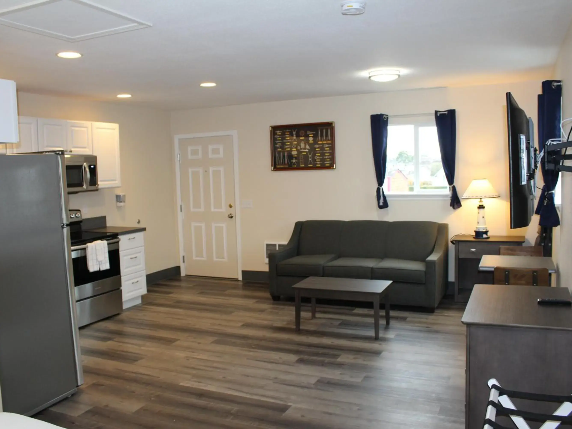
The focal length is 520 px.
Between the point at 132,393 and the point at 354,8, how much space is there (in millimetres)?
2950

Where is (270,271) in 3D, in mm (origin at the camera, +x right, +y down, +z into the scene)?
(-189, 681, 6209)

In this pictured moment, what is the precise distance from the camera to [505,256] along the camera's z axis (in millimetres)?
4550

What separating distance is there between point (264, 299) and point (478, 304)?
11.9 feet

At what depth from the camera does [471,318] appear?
267 cm

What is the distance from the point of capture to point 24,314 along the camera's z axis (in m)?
3.32

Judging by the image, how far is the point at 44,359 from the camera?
3448 millimetres

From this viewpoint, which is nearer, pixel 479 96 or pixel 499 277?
pixel 499 277

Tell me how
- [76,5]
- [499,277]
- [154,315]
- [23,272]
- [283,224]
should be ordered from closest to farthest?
[76,5]
[23,272]
[499,277]
[154,315]
[283,224]

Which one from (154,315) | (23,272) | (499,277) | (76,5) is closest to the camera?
(76,5)

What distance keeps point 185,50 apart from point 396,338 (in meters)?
3.04

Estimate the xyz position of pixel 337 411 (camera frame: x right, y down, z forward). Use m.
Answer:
(0.33, 1.26, 3.36)

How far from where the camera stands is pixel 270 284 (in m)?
6.19

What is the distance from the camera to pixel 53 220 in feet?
11.4

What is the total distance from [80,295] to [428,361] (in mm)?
3372

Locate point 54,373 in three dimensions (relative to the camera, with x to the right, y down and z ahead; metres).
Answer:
(-1.58, 1.08, 3.54)

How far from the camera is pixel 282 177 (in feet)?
23.1

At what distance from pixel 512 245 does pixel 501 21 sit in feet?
9.70

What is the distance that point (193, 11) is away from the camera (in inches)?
115

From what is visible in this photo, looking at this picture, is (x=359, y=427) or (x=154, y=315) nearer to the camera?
(x=359, y=427)

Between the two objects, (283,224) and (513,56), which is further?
(283,224)

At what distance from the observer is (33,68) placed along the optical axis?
4303 millimetres

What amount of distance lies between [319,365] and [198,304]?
235 centimetres
